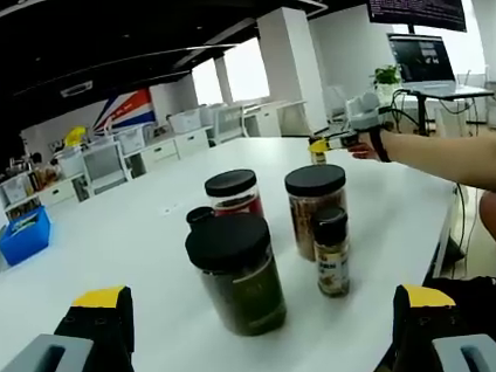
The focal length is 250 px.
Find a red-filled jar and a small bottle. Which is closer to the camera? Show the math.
Red-filled jar: pixel (232, 190), depth ≈ 36.0 cm
Small bottle: pixel (330, 220), depth ≈ 24.0 cm
Depths: 24.0 < 36.0
Answer: small bottle
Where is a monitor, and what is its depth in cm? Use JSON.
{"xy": [421, 56], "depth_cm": 81.7}
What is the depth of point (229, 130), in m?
3.009
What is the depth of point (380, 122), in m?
0.479
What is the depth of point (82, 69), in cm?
369.2
